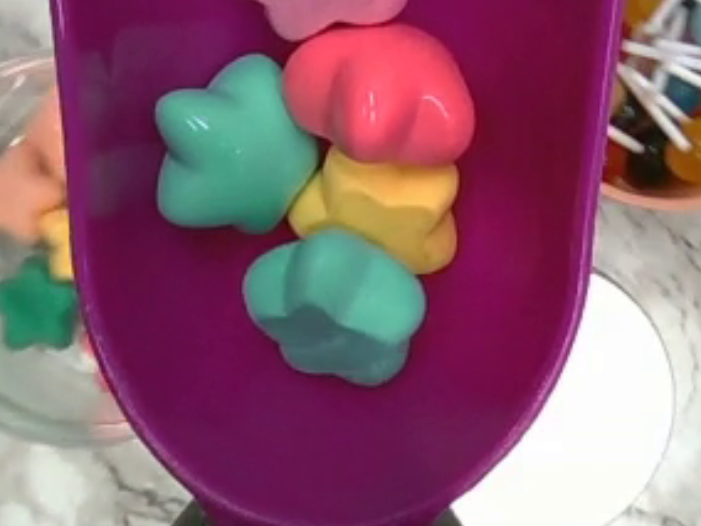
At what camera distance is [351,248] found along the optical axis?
12.4 centimetres

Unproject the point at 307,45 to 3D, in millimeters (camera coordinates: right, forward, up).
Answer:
(-5, 120, 26)

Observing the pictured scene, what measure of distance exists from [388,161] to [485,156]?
12 millimetres

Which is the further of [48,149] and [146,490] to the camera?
[146,490]

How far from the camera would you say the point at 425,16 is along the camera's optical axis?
12.2cm

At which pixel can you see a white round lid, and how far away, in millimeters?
[601, 435], 261 millimeters

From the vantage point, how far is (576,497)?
0.262 m

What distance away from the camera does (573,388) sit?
0.260 metres

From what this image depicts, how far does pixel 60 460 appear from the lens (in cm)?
26.4

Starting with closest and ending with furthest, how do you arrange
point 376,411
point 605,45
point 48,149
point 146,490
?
1. point 605,45
2. point 376,411
3. point 48,149
4. point 146,490

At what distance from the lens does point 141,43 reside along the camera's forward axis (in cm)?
12.1

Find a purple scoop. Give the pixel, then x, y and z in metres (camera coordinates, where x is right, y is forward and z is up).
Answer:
(317,398), at (-0.004, 0.128, -0.018)

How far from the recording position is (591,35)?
106 mm

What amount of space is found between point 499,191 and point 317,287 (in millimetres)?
26

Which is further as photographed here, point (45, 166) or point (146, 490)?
point (146, 490)

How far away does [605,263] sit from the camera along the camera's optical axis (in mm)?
267

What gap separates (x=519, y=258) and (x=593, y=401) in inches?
5.98

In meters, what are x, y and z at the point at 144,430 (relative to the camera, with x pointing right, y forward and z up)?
(-0.024, 0.113, -0.020)

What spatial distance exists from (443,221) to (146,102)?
4.0 centimetres
